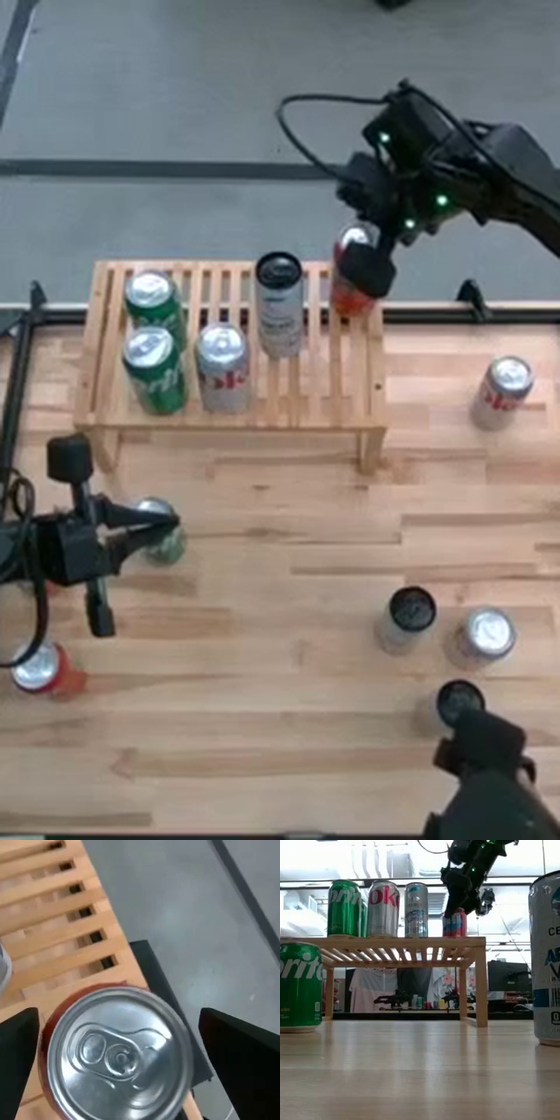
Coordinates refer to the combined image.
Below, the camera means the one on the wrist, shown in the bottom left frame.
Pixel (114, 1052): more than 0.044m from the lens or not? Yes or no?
yes

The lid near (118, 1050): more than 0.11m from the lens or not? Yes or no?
no

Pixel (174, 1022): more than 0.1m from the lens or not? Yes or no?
no

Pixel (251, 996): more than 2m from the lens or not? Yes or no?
no

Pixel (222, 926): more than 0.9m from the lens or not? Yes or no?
yes

